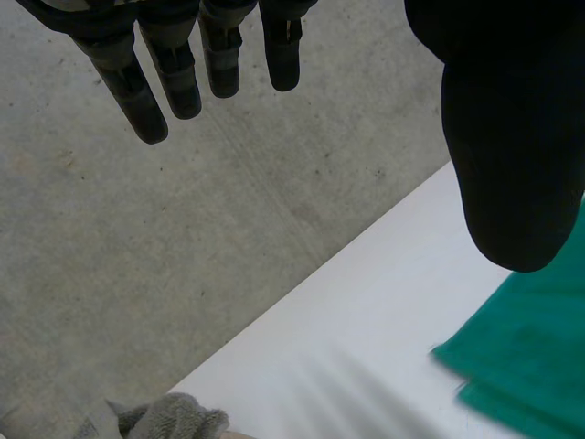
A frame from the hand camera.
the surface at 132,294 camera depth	61 centimeters
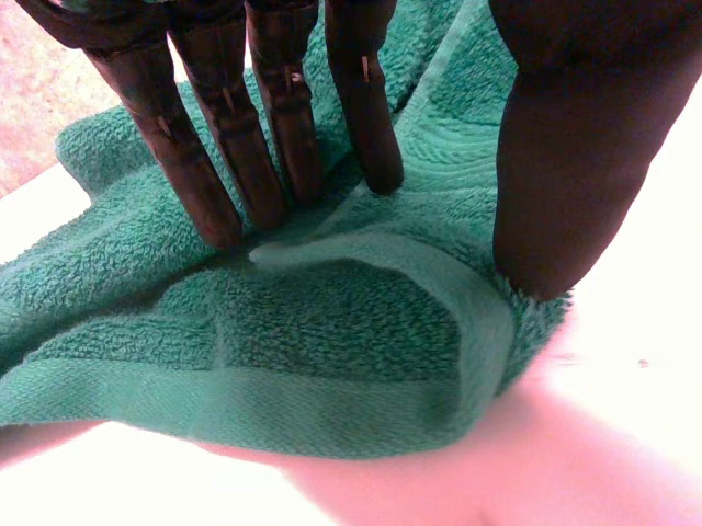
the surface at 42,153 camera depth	56 centimeters
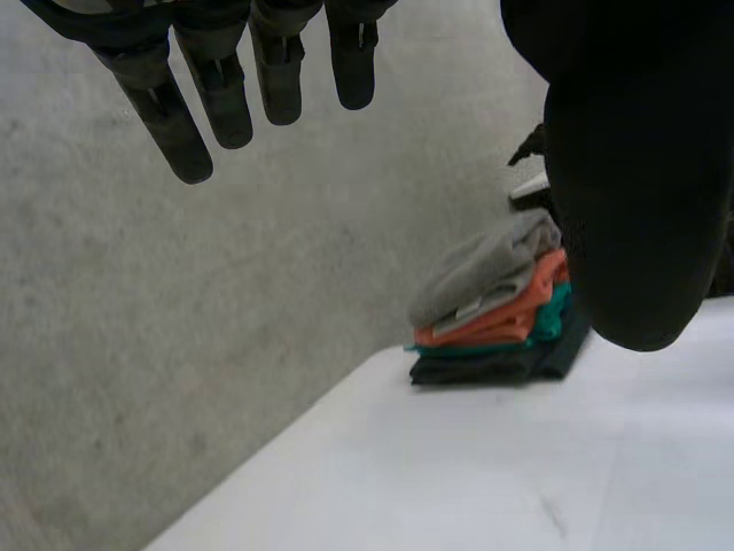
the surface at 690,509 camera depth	32 centimeters
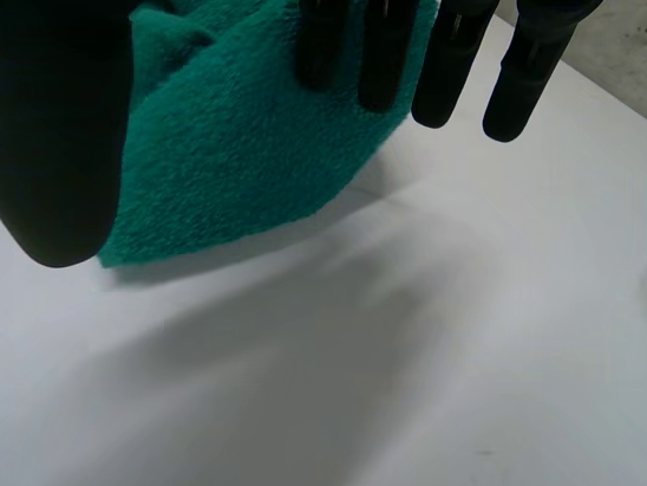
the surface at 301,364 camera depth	19 centimeters
